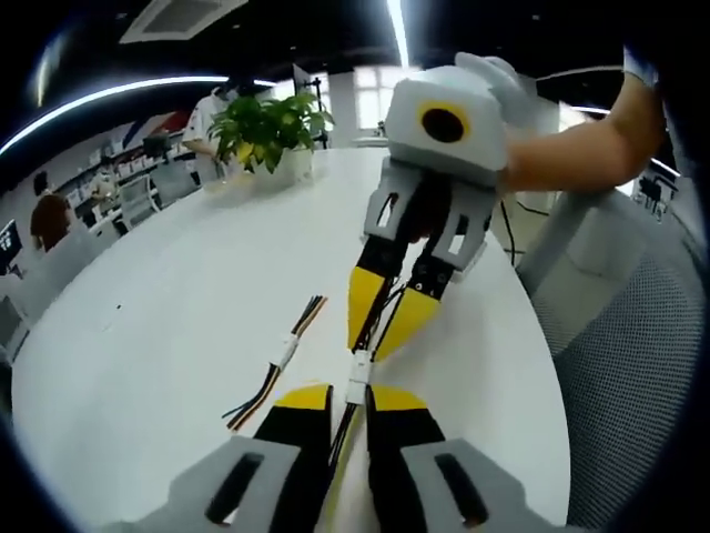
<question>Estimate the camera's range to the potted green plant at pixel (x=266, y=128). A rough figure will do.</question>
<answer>518 millimetres</answer>
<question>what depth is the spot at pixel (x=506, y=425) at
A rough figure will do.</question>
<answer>118 millimetres</answer>
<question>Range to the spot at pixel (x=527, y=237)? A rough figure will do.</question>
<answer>1764 millimetres</answer>
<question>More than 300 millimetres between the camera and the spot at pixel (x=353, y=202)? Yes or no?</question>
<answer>yes</answer>
